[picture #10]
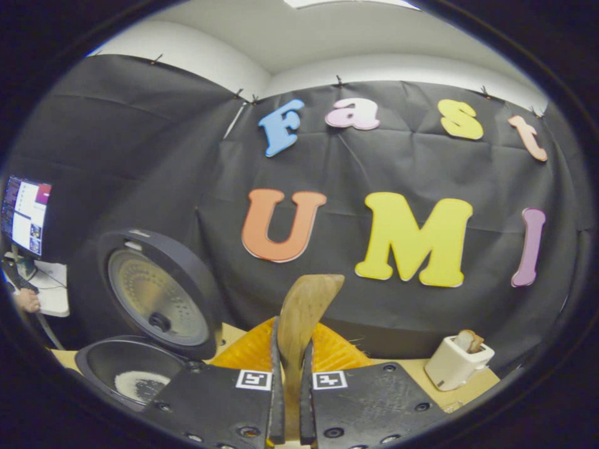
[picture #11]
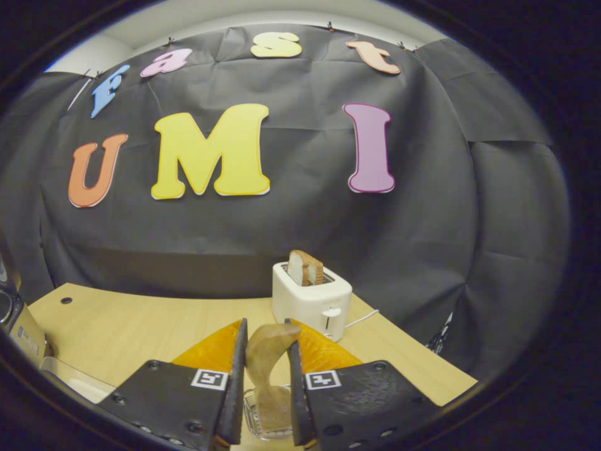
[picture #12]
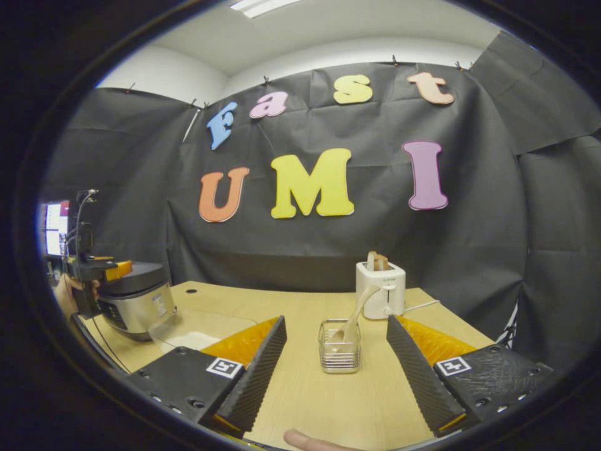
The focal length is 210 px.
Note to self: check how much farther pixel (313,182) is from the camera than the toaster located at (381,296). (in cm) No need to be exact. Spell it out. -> Thirty-five centimetres
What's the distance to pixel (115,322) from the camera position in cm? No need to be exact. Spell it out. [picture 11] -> Thirty-one centimetres
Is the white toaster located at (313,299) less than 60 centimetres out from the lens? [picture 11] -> Yes
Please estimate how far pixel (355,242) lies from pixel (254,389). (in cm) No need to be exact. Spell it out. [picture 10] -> Sixty-three centimetres
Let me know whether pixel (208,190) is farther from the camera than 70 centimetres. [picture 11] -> No
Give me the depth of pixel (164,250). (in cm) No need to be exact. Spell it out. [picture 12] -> One hundred ten centimetres
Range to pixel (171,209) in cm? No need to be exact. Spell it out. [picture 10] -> Eighty-three centimetres
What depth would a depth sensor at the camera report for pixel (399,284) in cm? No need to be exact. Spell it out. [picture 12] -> Forty-nine centimetres
